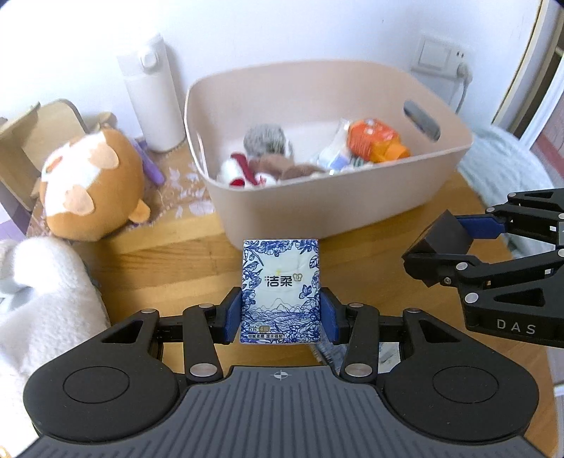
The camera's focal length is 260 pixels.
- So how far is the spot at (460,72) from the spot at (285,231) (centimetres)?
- 45.7cm
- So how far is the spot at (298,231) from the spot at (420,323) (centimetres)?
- 17.1cm
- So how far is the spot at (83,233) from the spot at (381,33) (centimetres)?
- 49.7cm
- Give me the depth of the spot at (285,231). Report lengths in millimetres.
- 240mm
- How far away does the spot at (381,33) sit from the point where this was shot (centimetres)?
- 30.7cm
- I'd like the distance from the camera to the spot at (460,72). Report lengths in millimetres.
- 333mm
